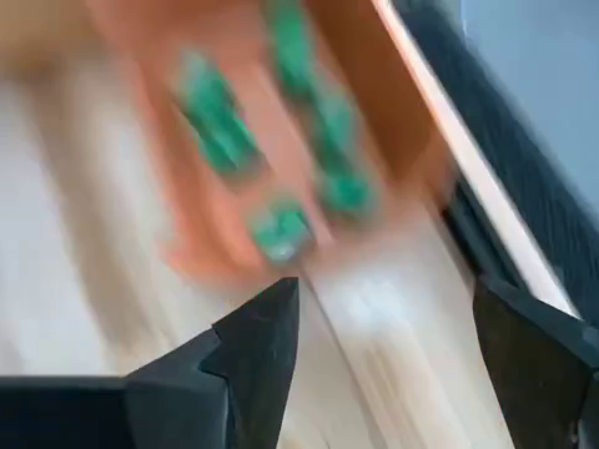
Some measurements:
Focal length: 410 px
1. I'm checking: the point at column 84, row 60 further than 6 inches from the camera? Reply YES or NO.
YES
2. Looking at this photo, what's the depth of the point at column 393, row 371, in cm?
about 23.4 centimetres
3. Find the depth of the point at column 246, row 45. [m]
about 0.292 metres
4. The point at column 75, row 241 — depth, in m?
about 0.271 metres
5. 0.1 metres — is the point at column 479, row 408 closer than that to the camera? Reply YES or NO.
NO
